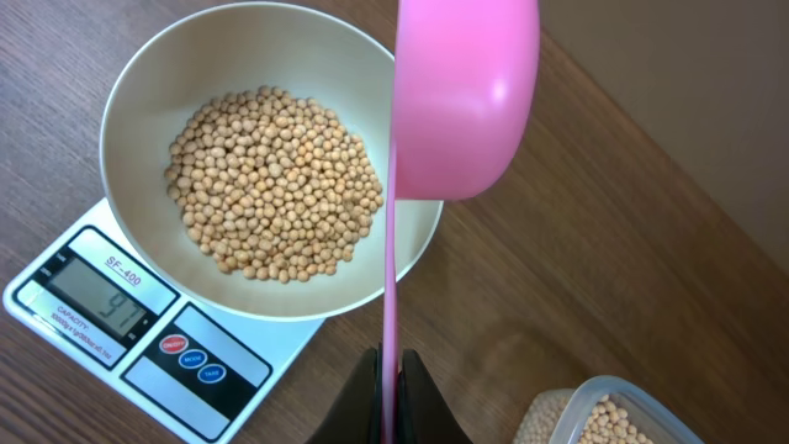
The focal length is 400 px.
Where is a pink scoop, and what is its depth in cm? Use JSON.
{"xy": [466, 53], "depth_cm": 9.9}
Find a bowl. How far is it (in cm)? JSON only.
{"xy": [239, 47], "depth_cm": 22.9}
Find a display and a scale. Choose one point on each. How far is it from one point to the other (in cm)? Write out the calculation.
Display: at (78, 281), depth ≈ 22.8 cm
Scale: at (195, 359), depth ≈ 23.9 cm
Offset across the image ≈ 7.9 cm
Depth offset = 23.9 - 22.8 = 1.1 cm
Distance = sqrt(offset across the image^2 + depth offset^2) = sqrt(7.9^2 + 1.1^2) = 8.0 cm
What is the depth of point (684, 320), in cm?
40.8
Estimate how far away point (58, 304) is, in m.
0.225
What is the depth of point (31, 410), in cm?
22.4
